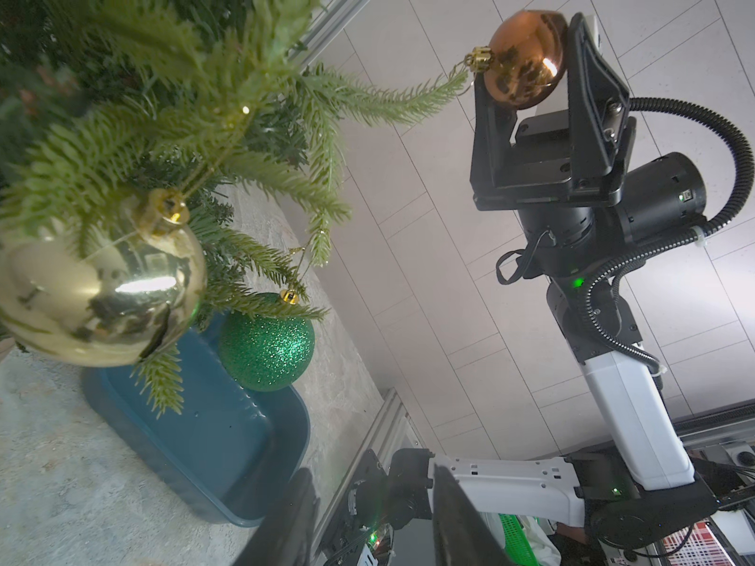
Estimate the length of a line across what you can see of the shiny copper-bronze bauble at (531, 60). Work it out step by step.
Physical size ≈ 4.2 cm
Edge pixels: (491, 58), (564, 62)
Size in pixels = √((564 - 491)² + (62 - 58)²) = 73 px
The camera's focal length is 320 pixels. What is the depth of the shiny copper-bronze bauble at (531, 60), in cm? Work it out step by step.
Distance from the camera = focal length × physical size / size in pixels = 320 × 4.2 / 73 = 18.4 cm
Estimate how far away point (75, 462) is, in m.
0.276
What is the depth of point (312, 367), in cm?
58.7
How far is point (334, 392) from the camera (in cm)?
61.1
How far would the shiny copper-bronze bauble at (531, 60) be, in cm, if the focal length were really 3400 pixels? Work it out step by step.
Distance from the camera = focal length × physical size / size in pixels = 3400 × 4.2 / 73 = 195.6 cm
